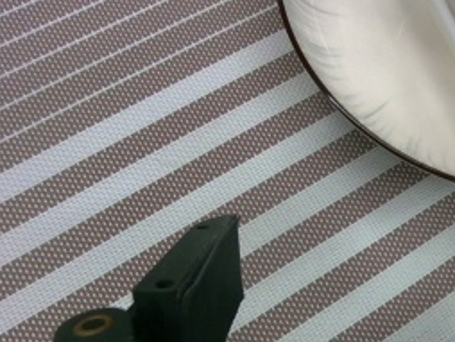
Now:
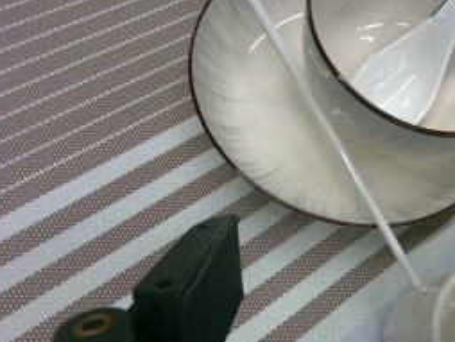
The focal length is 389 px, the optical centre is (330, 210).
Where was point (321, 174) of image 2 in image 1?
[439, 117]
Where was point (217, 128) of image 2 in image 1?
[309, 47]
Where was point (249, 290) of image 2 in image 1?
[338, 265]
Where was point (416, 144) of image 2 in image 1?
out of view
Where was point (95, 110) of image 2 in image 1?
[154, 19]
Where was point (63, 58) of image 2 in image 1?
out of view
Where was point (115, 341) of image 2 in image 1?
on the gripper
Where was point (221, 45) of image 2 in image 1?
out of view
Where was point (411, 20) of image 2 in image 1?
out of view
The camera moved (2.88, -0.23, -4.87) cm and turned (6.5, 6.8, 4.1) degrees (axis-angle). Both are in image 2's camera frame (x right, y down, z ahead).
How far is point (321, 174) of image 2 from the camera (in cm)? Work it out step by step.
Same point in image 1: (439, 117)
Lens distortion: small
Corrected for the turn = (439, 117) rotated by (-6.5, -6.8, -4.1) degrees = (384, 159)
Parallax in x = 384 - 321 = 63 px
Pixels from centre = 384 - 330 = 54 px
Depth = (focal length * move right - pixels from centre * move ahead) / parallax = (389 * 2.88 - 54 * (-4.87)) / 63 = (1120.32 - (-262.98)) / 63 = 1383.3 / 63 = 22.0 cm
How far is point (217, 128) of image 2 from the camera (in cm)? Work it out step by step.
Same point in image 1: (309, 47)
Lens distortion: small
Corrected for the turn = (309, 47) rotated by (-6.5, -6.8, -4.1) degrees = (254, 98)
Parallax in x = 254 - 217 = 37 px
Pixels from centre = 254 - 330 = -76 px
Depth = (focal length * move right - pixels from centre * move ahead) / parallax = (389 * 2.88 - (-76) * (-4.87)) / 37 = (1120.32 - 370.12) / 37 = 750.2 / 37 = 20.3 cm
